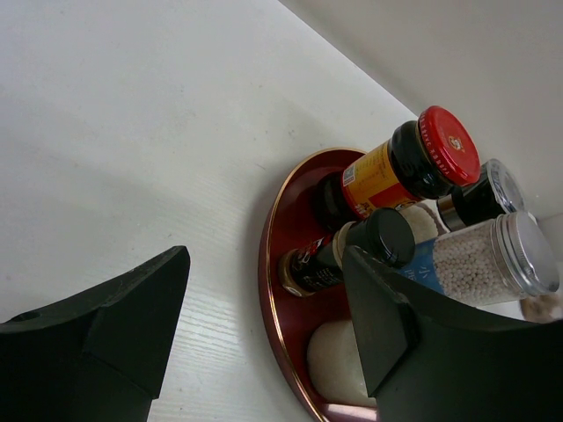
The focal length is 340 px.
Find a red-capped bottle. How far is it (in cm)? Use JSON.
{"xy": [428, 157], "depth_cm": 24.0}
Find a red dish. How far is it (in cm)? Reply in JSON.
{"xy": [292, 316], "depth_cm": 27.7}
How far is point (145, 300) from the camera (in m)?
0.101
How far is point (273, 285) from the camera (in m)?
0.278
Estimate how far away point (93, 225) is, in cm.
21.9
